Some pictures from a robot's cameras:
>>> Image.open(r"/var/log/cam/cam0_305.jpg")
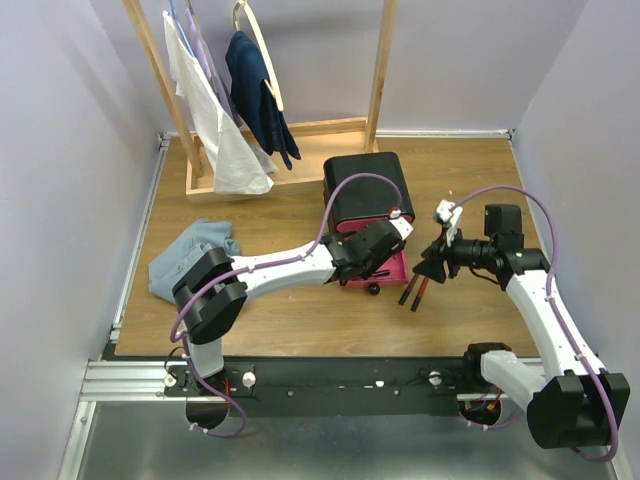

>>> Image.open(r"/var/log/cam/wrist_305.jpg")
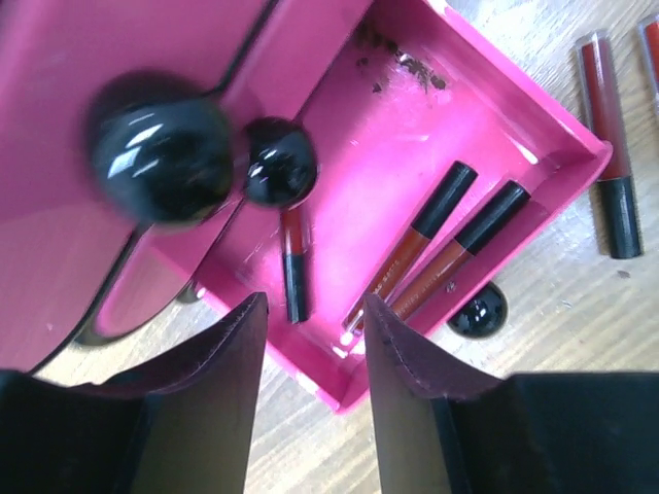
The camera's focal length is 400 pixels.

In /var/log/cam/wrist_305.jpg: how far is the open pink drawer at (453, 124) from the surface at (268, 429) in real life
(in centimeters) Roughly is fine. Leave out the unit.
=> 22
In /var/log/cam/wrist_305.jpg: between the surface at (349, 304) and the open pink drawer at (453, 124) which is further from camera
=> surface at (349, 304)
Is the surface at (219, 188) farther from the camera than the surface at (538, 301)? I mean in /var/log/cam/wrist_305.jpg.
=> No
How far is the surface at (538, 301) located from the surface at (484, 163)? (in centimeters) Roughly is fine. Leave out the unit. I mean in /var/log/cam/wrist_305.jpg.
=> 8
